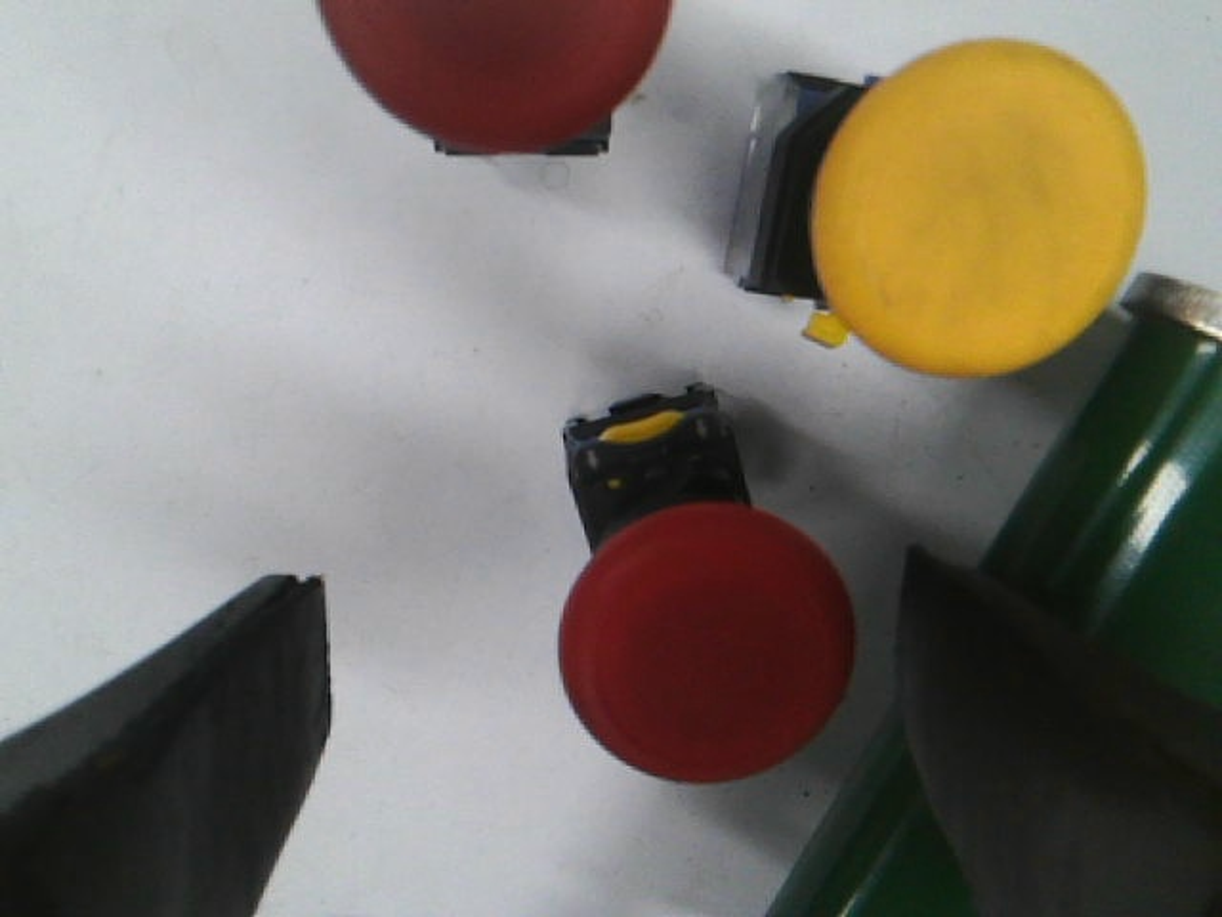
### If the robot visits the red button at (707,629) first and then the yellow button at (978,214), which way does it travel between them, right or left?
right

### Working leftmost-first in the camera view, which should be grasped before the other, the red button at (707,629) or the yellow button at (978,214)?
the red button

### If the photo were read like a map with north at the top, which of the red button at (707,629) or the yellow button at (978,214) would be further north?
the yellow button

